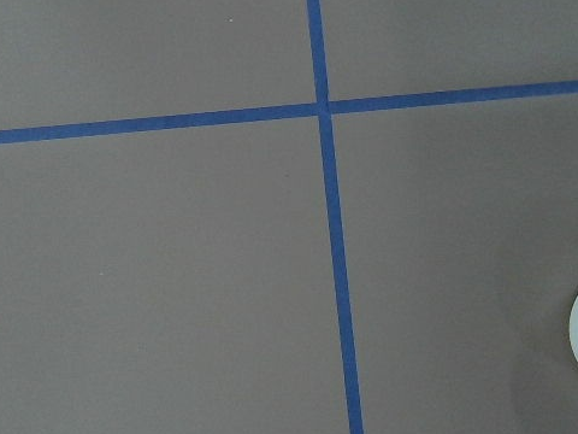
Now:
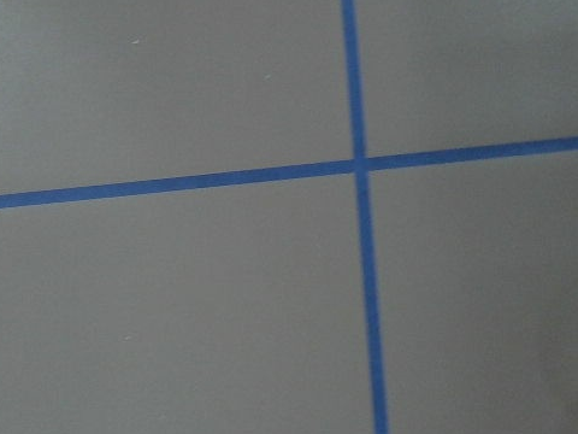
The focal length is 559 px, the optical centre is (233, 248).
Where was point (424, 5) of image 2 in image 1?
out of view
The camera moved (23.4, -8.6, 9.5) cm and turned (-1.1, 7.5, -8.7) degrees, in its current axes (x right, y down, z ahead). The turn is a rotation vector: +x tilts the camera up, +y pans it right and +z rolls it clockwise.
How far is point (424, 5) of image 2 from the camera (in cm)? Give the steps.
In image 1: out of view, so can't triangulate
Depth by eye ≈ 38.8 cm
